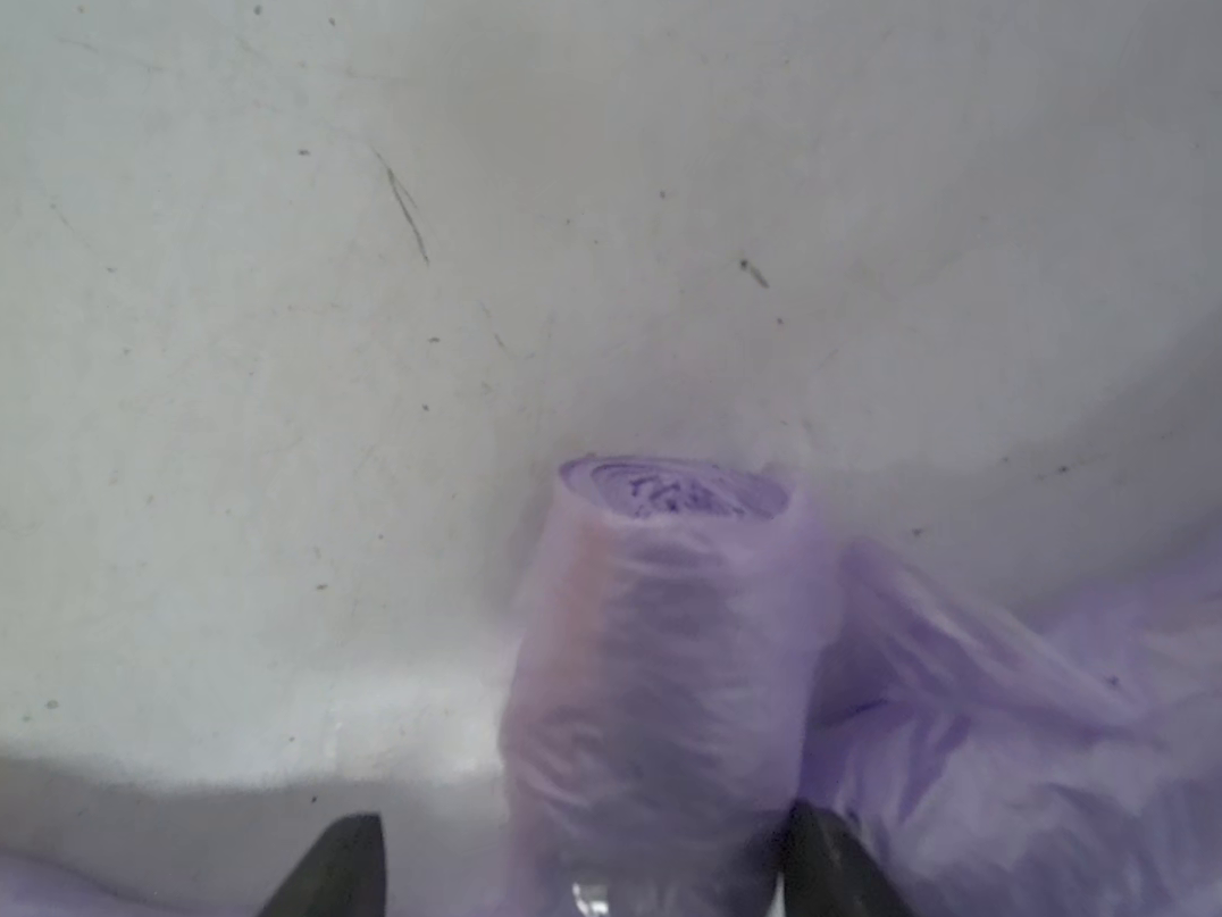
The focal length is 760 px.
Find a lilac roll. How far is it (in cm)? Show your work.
Position in the image: (679, 585)
Endpoints: (506, 769), (784, 813)
Span in the image = √((784 - 506)² + (813 - 769)²) = 281 px
True span ≈ 3.3 cm
Depth = focal length × true span / span in the image = 760 × 3.3 / 281 = 8.9 cm
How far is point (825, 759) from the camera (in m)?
0.096
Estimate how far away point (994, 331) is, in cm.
10.2
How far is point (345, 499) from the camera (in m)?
0.121
